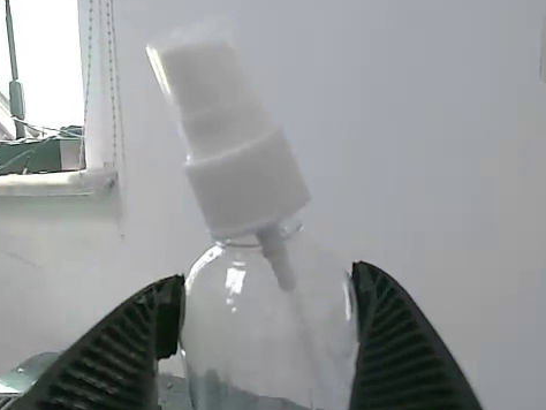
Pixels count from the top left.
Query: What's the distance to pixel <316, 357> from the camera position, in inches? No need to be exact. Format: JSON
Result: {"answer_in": 4}
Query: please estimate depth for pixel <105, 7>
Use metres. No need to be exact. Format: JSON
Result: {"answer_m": 0.72}
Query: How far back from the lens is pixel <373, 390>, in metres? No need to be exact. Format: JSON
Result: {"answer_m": 0.09}
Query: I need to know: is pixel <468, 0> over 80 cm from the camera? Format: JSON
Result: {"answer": false}
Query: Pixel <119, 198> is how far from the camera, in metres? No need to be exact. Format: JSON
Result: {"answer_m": 0.74}
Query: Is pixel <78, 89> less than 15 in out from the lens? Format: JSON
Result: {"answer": false}
